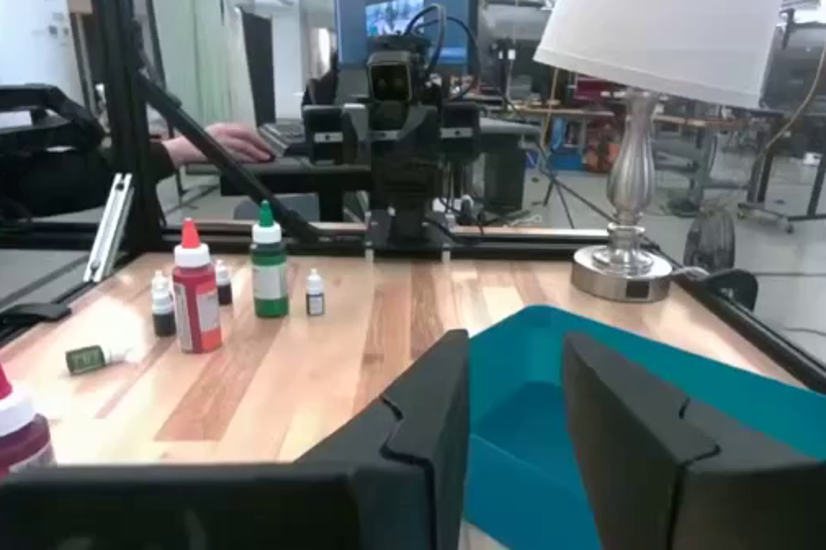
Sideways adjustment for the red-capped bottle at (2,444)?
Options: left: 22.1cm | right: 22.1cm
left: 22.1cm
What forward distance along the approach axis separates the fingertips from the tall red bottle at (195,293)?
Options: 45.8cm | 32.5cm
32.5cm
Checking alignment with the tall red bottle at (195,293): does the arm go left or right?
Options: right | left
left
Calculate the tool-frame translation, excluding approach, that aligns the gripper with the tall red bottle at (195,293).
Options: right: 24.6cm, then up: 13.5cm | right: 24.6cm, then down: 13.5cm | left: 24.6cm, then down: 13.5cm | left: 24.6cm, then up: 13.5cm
left: 24.6cm, then down: 13.5cm
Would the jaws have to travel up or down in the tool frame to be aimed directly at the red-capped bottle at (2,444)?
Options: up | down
down
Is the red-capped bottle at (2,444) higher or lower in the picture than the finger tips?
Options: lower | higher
lower
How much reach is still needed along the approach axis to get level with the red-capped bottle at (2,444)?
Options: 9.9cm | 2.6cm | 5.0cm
9.9cm
